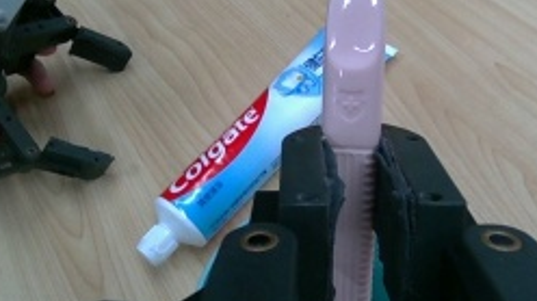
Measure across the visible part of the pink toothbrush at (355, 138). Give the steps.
Actual span ≈ 1.1 cm
Opposite edges: (325, 137), (377, 140)
Apparent span = sqrt((377 - 325)^2 + (140 - 137)^2) = 52 px
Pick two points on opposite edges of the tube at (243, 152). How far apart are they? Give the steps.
Actual span ≈ 3.7 cm
Opposite edges: (223, 132), (268, 176)
Apparent span = sqrt((268 - 223)^2 + (176 - 132)^2) = 63 px
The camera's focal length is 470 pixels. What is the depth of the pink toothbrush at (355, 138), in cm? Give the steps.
Depth = focal length * actual span / apparent span = 470 * 1.1 / 52 = 9.9 cm
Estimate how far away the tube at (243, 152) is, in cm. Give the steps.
Depth = focal length * actual span / apparent span = 470 * 3.7 / 63 = 27.6 cm
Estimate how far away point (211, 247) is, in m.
0.274
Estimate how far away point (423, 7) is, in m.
0.367
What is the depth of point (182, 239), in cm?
25.6
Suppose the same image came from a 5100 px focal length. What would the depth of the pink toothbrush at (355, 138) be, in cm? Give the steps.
Depth = focal length * actual span / apparent span = 5100 * 1.1 / 52 = 107.9 cm
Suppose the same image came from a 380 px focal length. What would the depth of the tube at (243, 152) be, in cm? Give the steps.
Depth = focal length * actual span / apparent span = 380 * 3.7 / 63 = 22.3 cm
